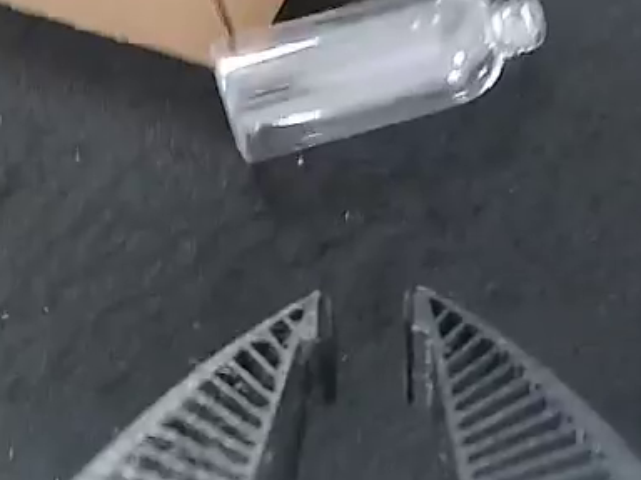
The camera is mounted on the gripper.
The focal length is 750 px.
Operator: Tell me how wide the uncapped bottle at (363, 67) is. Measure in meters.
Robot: 0.043
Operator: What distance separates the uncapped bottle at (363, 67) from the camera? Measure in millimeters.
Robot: 247
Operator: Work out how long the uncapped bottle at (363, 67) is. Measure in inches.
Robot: 4.6
